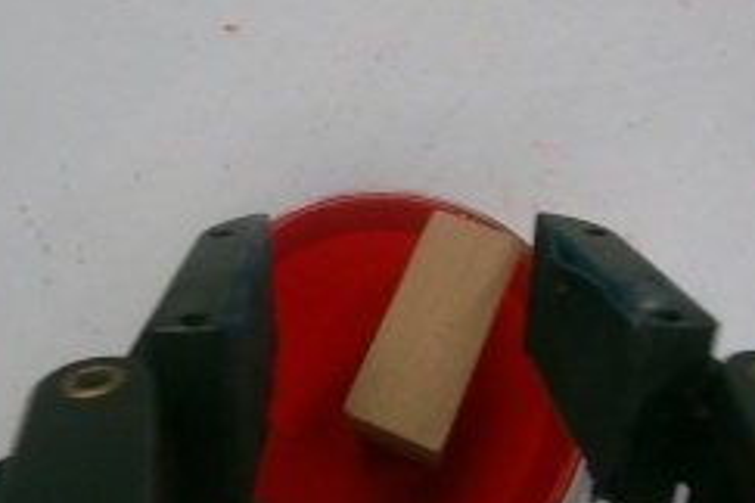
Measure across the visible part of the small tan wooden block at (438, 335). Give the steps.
Physical size ≈ 1.5 cm
Edge pixels: (387, 314), (479, 352)
Apparent size = √((479 − 387)² + (352 − 314)²) = 100 px
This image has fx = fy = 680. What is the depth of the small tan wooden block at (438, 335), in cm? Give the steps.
Depth = focal length × physical size / apparent size = 680 × 1.5 / 100 = 10.2 cm
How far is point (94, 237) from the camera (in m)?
0.15
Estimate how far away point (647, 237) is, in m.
0.14
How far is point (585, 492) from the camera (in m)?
0.12
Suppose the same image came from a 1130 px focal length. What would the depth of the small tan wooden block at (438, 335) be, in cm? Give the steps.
Depth = focal length × physical size / apparent size = 1130 × 1.5 / 100 = 16.9 cm
